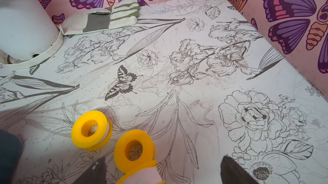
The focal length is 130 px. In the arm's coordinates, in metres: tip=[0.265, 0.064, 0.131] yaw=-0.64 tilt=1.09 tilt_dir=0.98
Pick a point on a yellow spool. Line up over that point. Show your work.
Yellow spool: pixel (141, 183)
Going straight down, the gripper lands at: (172, 179)
Gap right in the image ≈ -0.032 m
Gap up in the image ≈ -0.007 m
Image right, in the arm's axes = (cos(yaw), sin(yaw)) = (cos(-0.64), sin(-0.64)) = (0.802, -0.597)
Image up, in the arm's axes = (-sin(yaw), cos(yaw)) = (0.597, 0.802)
Move = gap right × image right + gap up × image up = -0.032 × (0.802, -0.597) + (-0.007) × (0.597, 0.802) = (-0.030, 0.013) m
Target = tip + move = (0.265, 0.064) + (-0.030, 0.013) = (0.235, 0.077) m
Distance to move = √((-0.030)² + 0.013²) = 0.033 m
Lined up to begin with (within 0.02 m)? 0.033 ≥ 0.02, so no
